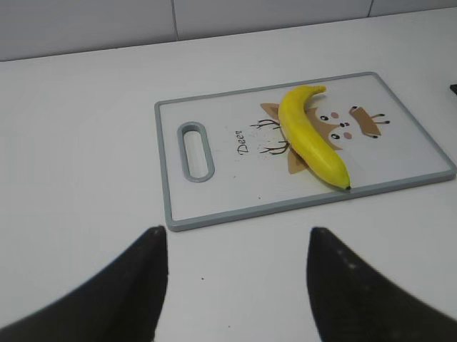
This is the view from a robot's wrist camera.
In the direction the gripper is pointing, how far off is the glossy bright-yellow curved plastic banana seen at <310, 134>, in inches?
The glossy bright-yellow curved plastic banana seen at <310, 134>: 12.7 in.
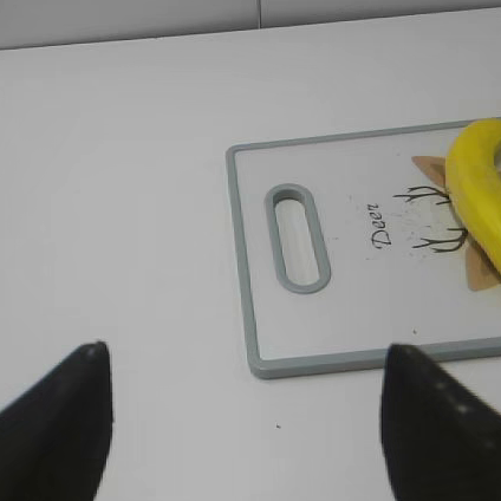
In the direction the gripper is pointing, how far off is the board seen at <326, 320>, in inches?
The board seen at <326, 320>: 10.0 in.
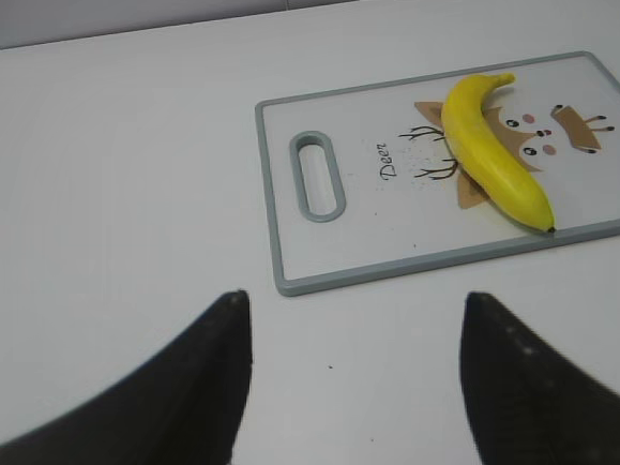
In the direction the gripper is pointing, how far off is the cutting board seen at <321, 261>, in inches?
The cutting board seen at <321, 261>: 10.3 in.
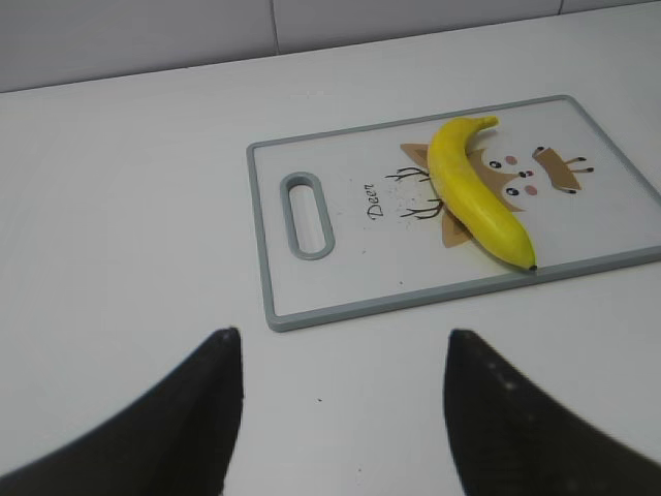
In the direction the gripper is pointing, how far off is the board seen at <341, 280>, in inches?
The board seen at <341, 280>: 10.9 in.
